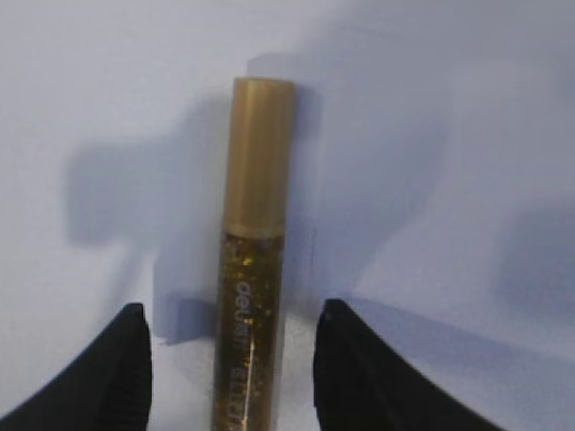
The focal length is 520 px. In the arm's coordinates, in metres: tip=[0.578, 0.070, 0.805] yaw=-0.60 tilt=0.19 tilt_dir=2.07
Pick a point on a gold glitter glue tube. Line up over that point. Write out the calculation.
Gold glitter glue tube: at (252, 240)
Spot straight below the gripper: (230, 316)
Gap right in the image ≈ 0.006 m
Gap up in the image ≈ 0.022 m
Image right, in the arm's axes = (cos(yaw), sin(yaw)) = (cos(-0.60), sin(-0.60)) = (0.825, -0.565)
Image up, in the arm's axes = (-sin(yaw), cos(yaw)) = (0.565, 0.825)
Move = gap right · image right + gap up · image up = 0.006 · (0.825, -0.565) + 0.022 · (0.565, 0.825) = (0.017, 0.015) m
Target = tip + move = (0.578, 0.070) + (0.017, 0.015) = (0.595, 0.085) m
Length of the move = √(0.017² + 0.015²) = 0.023 m
Lined up before moving (within 0.02 m)? 0.023 ≥ 0.02, so no
